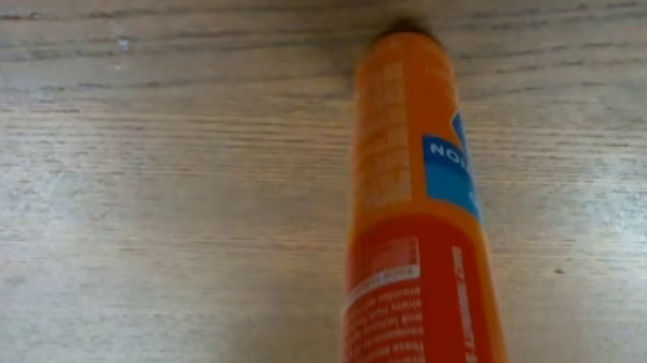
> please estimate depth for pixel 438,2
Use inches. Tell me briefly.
In this image, the depth of pixel 438,2 is roughly 6.2 inches.
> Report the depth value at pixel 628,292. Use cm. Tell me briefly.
The z-distance from the camera to pixel 628,292 is 21.6 centimeters.
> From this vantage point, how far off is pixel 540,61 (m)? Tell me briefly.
From the lens, pixel 540,61 is about 0.164 meters away.
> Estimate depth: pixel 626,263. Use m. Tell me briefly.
In camera coordinates, pixel 626,263 has a depth of 0.207 meters.
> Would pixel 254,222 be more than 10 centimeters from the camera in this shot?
yes
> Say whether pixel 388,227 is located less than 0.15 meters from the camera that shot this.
yes
